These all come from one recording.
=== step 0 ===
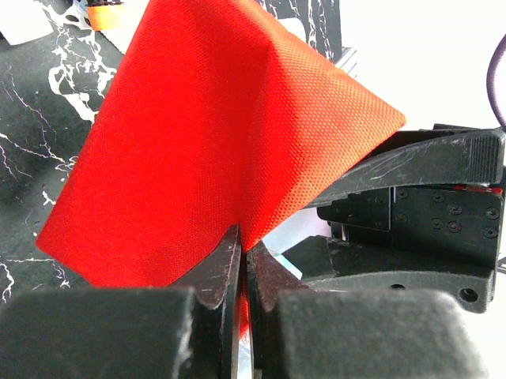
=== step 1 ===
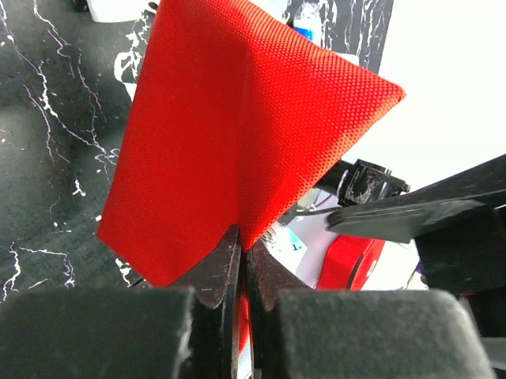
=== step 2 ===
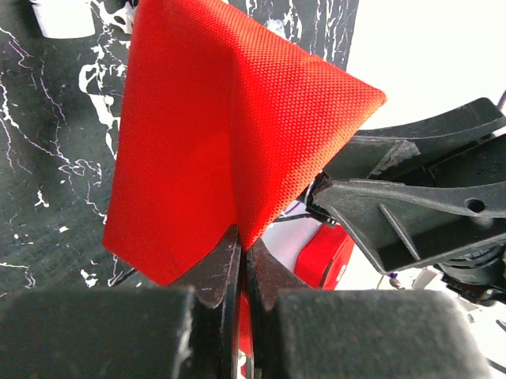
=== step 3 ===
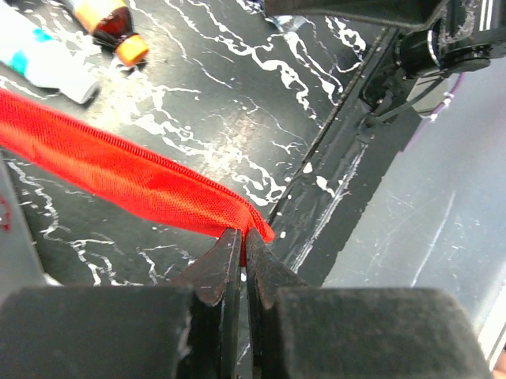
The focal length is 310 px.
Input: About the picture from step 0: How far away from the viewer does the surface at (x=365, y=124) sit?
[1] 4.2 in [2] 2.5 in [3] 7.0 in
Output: 1
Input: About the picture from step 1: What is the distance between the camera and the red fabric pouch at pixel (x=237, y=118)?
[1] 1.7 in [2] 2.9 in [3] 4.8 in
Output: 3
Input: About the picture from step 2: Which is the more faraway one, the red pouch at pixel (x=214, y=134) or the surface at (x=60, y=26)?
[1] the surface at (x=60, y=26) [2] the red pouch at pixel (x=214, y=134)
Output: 1
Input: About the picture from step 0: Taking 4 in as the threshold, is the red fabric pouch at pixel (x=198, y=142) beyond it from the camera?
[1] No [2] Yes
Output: 2
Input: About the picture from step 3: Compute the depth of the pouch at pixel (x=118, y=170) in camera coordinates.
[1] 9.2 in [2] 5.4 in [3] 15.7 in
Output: 2
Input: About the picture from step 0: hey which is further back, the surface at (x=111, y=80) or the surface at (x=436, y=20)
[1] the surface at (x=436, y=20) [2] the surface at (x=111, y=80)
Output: 1
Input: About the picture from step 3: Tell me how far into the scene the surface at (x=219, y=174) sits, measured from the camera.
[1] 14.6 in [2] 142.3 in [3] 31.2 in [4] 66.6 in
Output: 1
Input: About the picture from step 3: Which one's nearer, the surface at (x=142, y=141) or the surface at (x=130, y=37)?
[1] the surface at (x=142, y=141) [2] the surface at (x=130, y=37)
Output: 2
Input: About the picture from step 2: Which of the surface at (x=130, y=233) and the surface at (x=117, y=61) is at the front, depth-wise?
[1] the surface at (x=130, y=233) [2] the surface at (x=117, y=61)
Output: 1
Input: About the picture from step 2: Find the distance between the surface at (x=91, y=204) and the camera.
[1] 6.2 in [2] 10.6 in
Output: 2
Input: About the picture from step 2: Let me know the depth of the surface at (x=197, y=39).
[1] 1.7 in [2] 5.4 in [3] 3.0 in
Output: 2
